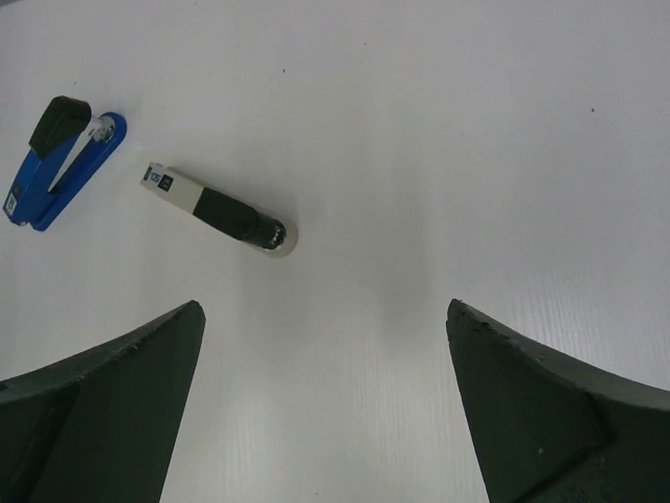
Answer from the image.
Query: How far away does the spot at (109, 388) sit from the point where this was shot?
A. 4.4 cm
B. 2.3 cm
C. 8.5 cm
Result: C. 8.5 cm
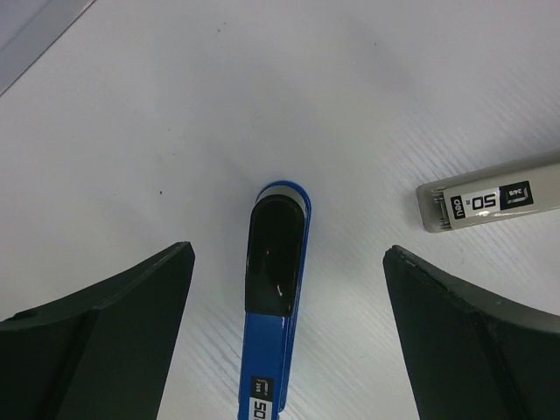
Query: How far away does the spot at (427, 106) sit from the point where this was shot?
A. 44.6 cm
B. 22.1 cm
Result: B. 22.1 cm
